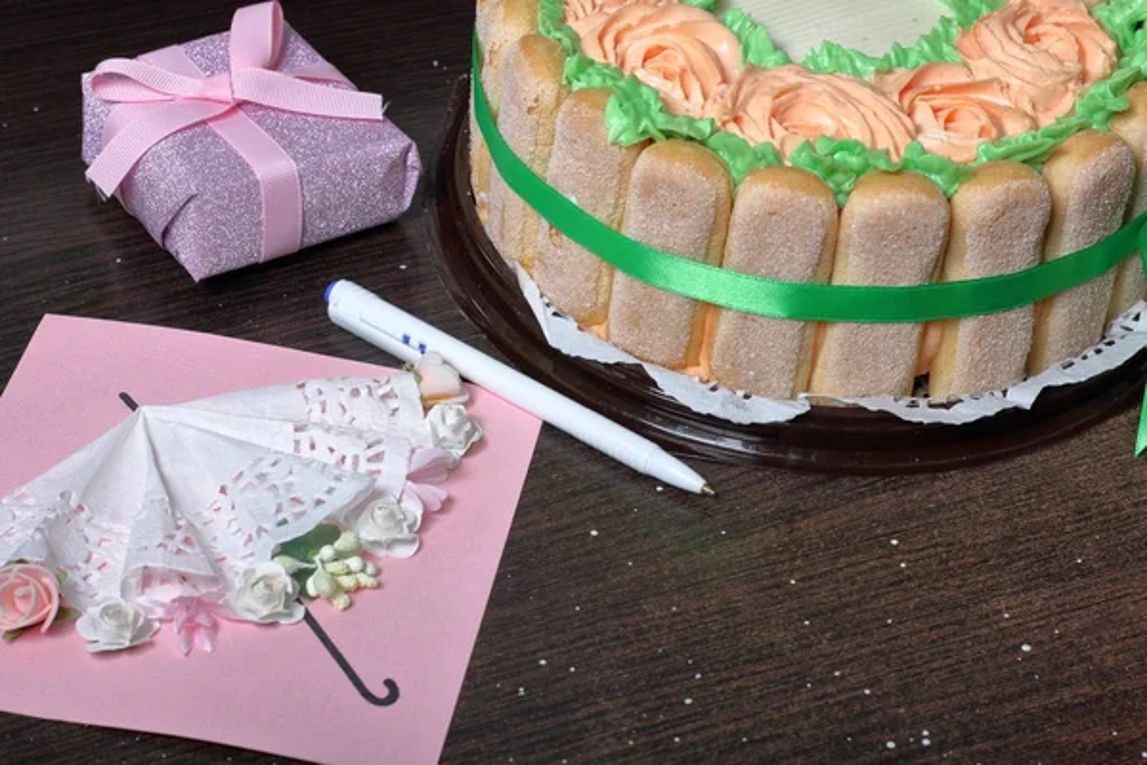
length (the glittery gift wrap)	116 mm
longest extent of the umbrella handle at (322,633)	124 mm
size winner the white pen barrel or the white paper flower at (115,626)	The white pen barrel
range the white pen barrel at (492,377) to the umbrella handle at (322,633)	120 mm
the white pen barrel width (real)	10 mm
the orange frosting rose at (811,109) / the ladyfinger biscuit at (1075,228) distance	93 mm
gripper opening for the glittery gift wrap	81 mm
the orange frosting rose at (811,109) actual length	64 mm
